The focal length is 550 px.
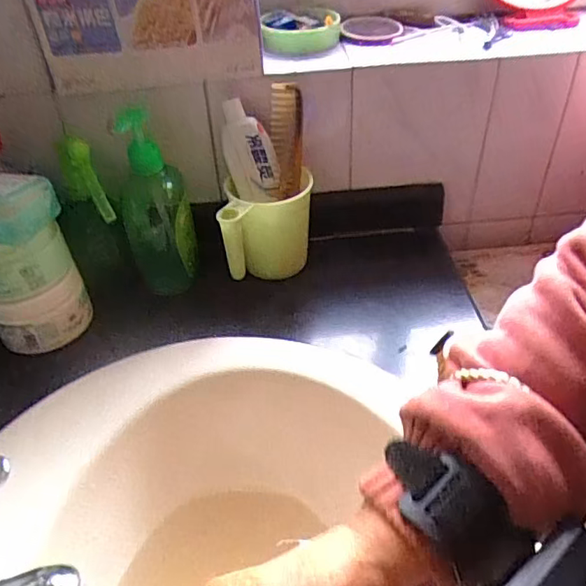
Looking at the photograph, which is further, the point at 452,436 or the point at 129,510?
the point at 129,510

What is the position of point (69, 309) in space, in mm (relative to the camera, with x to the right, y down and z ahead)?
(-211, 16, 524)

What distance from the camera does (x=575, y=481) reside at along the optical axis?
0.25m

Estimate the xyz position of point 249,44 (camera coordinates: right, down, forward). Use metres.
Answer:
(-0.041, -0.232, 0.518)

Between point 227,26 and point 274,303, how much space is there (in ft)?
0.90

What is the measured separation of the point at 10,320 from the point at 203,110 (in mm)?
269

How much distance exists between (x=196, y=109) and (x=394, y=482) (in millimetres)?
426

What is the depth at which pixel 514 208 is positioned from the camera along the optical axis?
2.167ft

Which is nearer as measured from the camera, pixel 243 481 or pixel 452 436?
pixel 452 436

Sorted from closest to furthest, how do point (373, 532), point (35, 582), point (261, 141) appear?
point (373, 532)
point (35, 582)
point (261, 141)

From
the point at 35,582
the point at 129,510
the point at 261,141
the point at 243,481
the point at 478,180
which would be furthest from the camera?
the point at 478,180

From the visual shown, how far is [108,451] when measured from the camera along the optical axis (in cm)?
44.3

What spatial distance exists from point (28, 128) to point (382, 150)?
0.37 m

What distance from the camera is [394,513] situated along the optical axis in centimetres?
24.0

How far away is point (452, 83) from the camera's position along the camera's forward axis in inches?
21.98

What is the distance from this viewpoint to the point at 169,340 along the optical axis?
539mm

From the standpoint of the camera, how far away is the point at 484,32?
0.63m

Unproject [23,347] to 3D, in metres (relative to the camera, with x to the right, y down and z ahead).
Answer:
(-0.251, 0.051, 0.516)

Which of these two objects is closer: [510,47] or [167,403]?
[167,403]

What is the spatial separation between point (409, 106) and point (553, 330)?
1.218 ft

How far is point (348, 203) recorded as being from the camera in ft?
2.09

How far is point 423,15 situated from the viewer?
25.61 inches

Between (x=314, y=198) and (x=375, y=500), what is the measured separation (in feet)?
1.39
